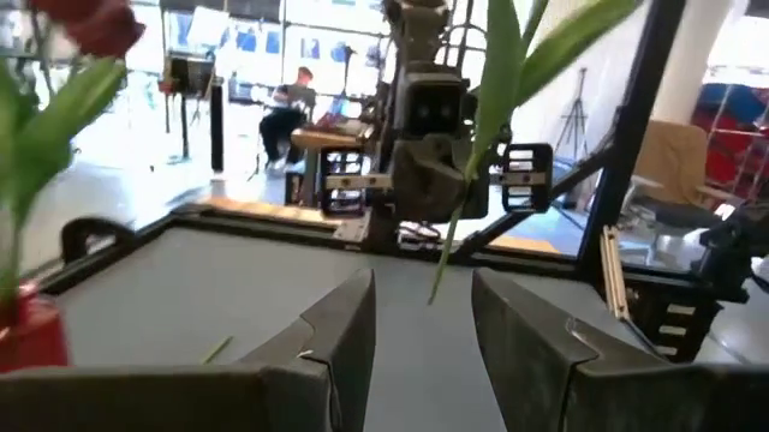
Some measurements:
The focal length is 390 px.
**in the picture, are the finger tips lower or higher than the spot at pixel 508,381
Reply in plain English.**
The finger tips are higher in the picture.

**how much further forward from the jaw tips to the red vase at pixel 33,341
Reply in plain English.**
Looking down the gripper's axis, the fingertips are behind the red vase at pixel 33,341 by 10.0 centimeters.

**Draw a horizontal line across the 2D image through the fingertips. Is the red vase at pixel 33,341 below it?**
Yes.

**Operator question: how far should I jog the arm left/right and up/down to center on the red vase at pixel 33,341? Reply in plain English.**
The in-plane displacement between the gripper axis and the red vase at pixel 33,341 amounts to 22.9 centimeters to the left and 9.6 centimeters down.

